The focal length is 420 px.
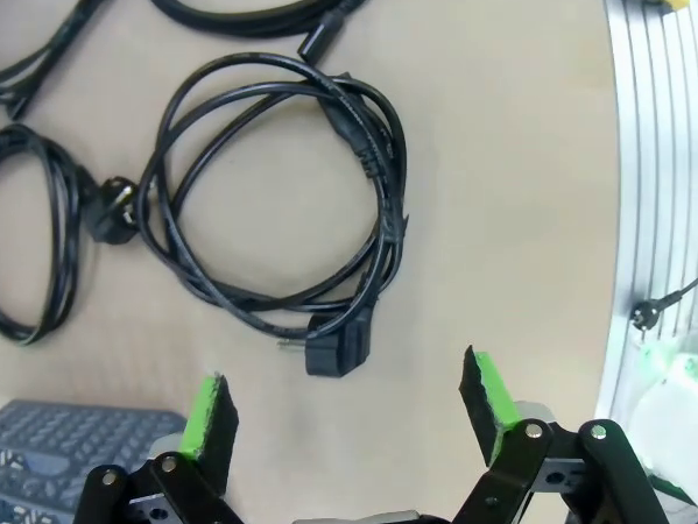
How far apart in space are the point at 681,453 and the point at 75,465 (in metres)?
0.614

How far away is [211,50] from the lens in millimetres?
227

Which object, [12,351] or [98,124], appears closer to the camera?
[98,124]

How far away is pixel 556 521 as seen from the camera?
0.311 meters

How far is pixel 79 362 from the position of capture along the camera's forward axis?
0.270 meters

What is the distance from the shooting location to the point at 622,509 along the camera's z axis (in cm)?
6.5

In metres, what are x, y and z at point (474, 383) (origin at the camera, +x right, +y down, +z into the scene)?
(0.041, 0.040, 0.130)

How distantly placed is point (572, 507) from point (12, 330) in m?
0.364

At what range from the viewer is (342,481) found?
29.2 cm

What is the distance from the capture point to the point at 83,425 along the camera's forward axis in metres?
0.246

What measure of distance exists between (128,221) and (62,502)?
0.545 feet

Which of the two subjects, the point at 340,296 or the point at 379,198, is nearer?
the point at 379,198

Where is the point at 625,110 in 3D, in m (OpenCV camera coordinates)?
(0.298, -0.167, 0.370)

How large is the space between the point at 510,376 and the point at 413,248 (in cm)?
11.8

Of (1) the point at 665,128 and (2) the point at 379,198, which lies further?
(1) the point at 665,128

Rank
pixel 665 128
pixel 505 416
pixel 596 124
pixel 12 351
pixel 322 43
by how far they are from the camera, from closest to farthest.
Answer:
pixel 505 416 → pixel 322 43 → pixel 596 124 → pixel 12 351 → pixel 665 128

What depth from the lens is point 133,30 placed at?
0.727ft

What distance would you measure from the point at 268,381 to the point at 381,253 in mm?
117

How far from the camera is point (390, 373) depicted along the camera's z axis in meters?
0.272

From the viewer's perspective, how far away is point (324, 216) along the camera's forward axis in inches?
9.84

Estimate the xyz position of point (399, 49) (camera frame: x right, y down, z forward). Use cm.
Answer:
(2.9, -12.6, 22.9)

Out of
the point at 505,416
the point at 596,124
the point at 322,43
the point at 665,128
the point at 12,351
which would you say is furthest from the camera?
the point at 665,128

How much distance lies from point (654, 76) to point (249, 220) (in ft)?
1.518
